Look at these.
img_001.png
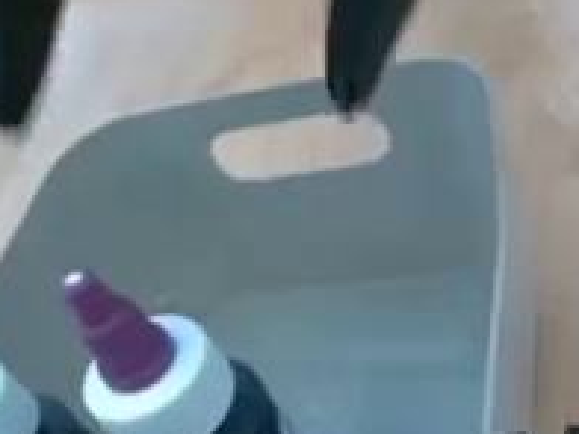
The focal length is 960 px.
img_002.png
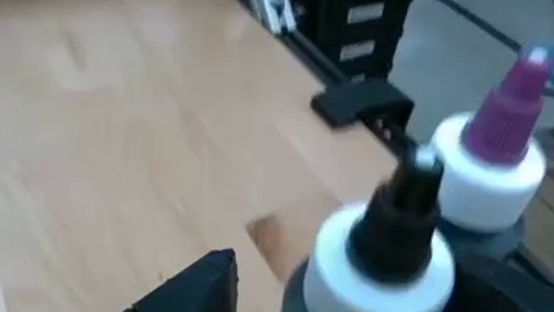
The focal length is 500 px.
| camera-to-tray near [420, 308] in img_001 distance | 310 millimeters |
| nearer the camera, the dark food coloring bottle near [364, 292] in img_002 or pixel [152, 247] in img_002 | the dark food coloring bottle near [364, 292] in img_002 |
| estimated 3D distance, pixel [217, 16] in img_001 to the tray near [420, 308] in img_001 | 267 millimeters |
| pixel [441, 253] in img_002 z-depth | 89 millimeters |
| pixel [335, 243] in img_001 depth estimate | 320 millimeters |
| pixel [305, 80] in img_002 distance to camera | 297 millimeters |
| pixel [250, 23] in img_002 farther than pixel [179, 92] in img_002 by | 64 millimeters |
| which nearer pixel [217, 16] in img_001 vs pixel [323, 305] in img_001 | pixel [323, 305] in img_001 |
